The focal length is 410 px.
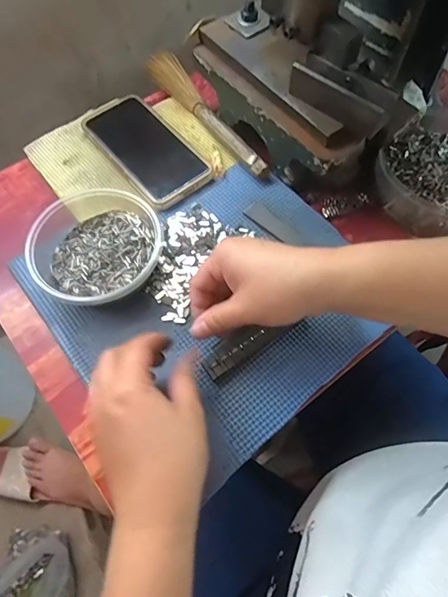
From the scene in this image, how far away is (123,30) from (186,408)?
578 mm

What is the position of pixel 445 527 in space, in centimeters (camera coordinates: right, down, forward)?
(11.5, 11.9, 21.2)

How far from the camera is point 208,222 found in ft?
1.32

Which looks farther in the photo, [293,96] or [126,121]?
[126,121]

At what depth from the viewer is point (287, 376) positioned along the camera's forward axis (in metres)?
0.35

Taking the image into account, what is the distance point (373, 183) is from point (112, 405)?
0.34 meters

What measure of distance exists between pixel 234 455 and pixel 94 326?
16.4 centimetres

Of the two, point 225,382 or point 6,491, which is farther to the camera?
point 6,491

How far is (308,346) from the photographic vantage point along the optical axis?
1.174ft

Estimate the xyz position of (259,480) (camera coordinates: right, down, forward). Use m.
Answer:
(0.041, 0.211, 0.474)

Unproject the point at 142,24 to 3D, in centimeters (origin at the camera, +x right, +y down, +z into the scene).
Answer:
(-11.8, -39.6, 59.0)

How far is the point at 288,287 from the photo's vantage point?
0.27 meters

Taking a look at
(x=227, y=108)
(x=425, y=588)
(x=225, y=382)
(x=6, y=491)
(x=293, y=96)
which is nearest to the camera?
(x=425, y=588)

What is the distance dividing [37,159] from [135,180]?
0.413ft

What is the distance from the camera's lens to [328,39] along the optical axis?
348mm

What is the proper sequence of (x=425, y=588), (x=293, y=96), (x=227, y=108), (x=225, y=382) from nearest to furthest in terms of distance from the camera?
(x=425, y=588)
(x=225, y=382)
(x=293, y=96)
(x=227, y=108)

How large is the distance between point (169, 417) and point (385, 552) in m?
0.15

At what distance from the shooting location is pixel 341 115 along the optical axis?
0.36 meters

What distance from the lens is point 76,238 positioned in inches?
15.00

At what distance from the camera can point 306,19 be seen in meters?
0.34

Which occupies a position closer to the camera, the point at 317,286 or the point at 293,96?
the point at 317,286

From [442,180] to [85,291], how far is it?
356mm

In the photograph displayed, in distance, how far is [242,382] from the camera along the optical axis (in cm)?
34.5
